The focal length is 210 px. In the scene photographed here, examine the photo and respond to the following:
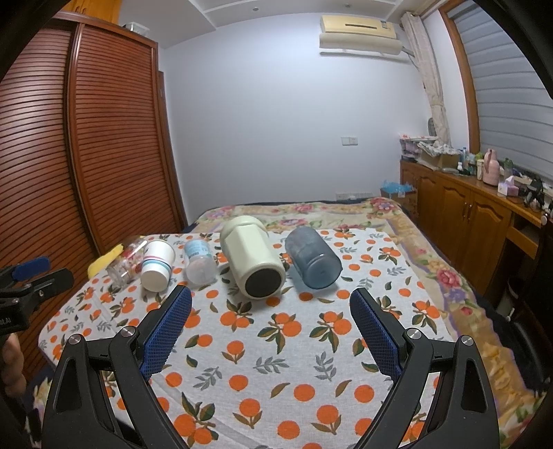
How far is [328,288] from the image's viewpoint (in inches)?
12.25

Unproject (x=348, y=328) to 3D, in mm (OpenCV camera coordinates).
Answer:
(98, 125, 235)

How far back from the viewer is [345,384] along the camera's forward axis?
165 mm

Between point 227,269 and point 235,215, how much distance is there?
1034 mm

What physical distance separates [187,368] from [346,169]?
7.385 feet

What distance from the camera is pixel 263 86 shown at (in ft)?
5.996

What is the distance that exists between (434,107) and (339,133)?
1.090 m

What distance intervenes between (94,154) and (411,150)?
2.476m

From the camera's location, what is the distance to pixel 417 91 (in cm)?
157.1

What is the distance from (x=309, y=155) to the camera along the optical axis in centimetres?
209.0

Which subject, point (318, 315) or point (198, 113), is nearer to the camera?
point (318, 315)

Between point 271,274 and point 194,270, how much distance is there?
13.7cm

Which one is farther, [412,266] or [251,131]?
[251,131]

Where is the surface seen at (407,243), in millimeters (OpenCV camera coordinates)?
(642, 69, 850)

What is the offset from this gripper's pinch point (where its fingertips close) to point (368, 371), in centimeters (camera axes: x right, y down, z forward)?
(10.3, 11.6, 4.3)

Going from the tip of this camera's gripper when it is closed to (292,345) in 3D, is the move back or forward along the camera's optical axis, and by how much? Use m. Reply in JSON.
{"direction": "forward", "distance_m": 0.096}

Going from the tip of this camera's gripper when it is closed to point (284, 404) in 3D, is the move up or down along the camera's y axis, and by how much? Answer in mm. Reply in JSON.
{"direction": "down", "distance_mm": 134}

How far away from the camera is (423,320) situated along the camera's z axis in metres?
0.212

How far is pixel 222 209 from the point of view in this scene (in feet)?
5.084

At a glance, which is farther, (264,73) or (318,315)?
(264,73)

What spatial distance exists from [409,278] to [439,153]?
1.589 metres

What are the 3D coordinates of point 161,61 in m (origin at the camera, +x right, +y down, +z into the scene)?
(-1.320, -2.035, 1.715)

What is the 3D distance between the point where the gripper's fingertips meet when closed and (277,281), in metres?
0.172

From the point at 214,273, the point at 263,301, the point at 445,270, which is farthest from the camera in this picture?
the point at 445,270

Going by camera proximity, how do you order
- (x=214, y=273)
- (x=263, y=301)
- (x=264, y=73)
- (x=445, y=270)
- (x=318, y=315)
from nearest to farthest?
(x=318, y=315) → (x=263, y=301) → (x=214, y=273) → (x=445, y=270) → (x=264, y=73)

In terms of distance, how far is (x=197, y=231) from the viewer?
3.965 ft

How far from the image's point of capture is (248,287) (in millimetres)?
282
